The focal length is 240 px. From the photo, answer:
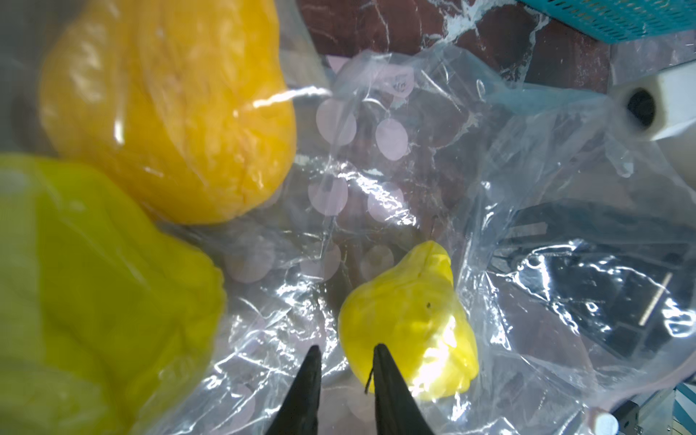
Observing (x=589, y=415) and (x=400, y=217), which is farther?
(x=589, y=415)

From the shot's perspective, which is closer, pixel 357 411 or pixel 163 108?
pixel 163 108

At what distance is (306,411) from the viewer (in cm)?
6.4

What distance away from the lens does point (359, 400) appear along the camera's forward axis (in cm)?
17.0

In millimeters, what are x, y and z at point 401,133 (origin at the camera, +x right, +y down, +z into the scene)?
(37, -53, 168)

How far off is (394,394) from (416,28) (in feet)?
0.648

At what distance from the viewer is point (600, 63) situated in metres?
0.273

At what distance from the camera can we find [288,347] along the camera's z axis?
0.479 ft

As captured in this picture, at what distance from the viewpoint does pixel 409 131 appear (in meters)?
0.170

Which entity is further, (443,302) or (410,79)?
(410,79)

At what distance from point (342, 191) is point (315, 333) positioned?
0.085 meters

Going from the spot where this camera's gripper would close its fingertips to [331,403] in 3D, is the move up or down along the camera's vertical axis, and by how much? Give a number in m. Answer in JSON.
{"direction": "down", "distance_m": 0.066}

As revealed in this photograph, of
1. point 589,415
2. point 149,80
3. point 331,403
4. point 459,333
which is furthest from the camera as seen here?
point 589,415

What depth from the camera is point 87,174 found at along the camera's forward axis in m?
0.059

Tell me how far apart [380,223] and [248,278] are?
0.287 ft

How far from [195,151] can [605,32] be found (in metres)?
0.380

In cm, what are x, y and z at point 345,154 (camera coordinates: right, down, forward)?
(-0.1, -3.6, 15.1)

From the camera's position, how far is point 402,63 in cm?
16.4

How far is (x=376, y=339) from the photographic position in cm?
12.2

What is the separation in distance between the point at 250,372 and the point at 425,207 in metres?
0.150

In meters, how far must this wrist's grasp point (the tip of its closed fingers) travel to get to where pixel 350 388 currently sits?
0.093

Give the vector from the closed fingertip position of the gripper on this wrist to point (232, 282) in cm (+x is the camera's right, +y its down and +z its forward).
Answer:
(-6.1, -1.7, 3.5)

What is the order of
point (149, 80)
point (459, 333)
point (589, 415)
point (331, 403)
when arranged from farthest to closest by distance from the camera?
point (589, 415)
point (331, 403)
point (459, 333)
point (149, 80)

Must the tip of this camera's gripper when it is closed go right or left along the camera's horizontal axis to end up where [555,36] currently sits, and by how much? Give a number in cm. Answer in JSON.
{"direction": "right", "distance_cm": 20.0}

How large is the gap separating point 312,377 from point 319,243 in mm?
80

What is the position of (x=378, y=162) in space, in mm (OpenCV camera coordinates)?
(21, -33, 162)

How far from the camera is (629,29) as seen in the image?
235 mm
